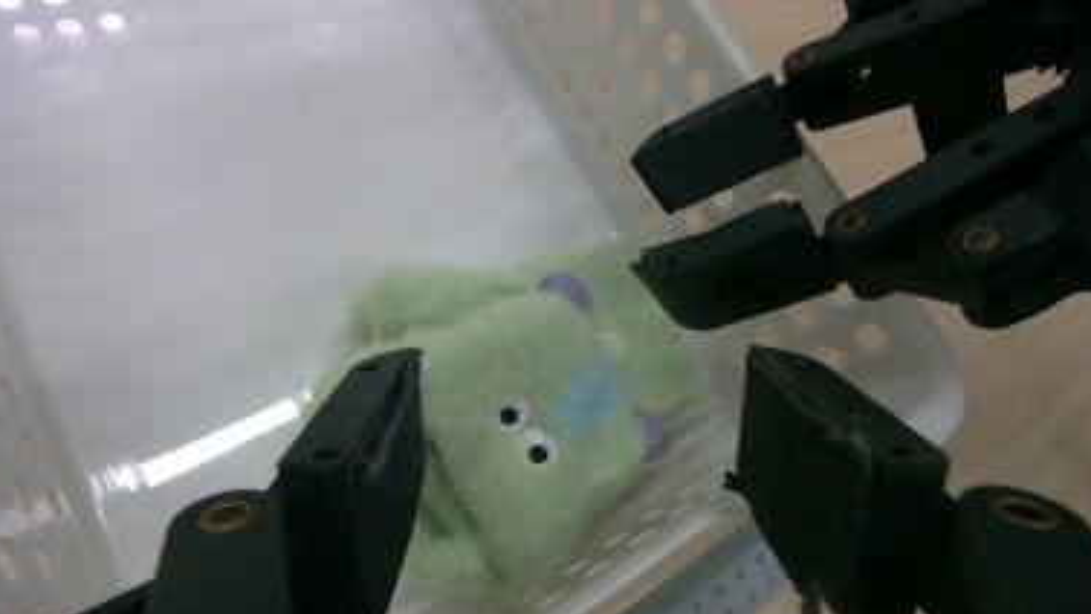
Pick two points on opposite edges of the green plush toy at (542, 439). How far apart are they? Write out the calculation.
Actual size: about 7.5 cm
Edges: (493, 274), (573, 540)
Size in pixels = sqrt((573 - 493)^2 + (540 - 274)^2) = 278 px
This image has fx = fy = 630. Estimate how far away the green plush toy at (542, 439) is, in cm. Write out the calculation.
Depth = focal length * actual size / size in pixels = 630 * 7.5 / 278 = 17.0 cm
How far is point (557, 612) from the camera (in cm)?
14.6
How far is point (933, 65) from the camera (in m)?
0.137
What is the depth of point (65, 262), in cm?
18.6
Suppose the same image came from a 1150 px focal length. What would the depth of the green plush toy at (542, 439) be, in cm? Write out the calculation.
Depth = focal length * actual size / size in pixels = 1150 * 7.5 / 278 = 31.0 cm
